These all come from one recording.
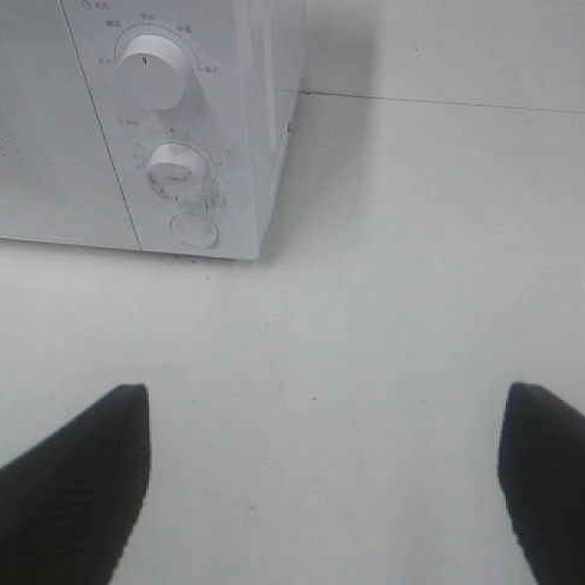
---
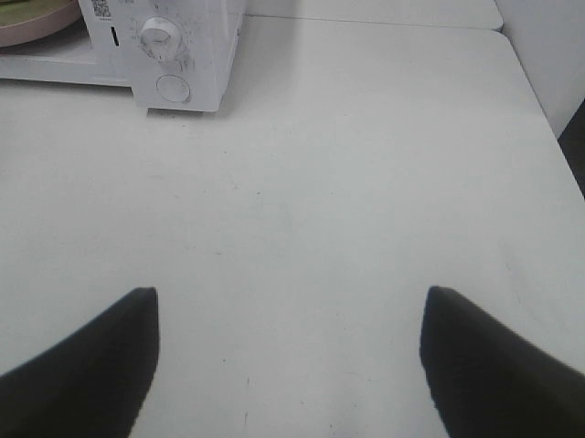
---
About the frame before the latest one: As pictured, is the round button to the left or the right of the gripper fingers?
left
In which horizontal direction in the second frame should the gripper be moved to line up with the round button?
left
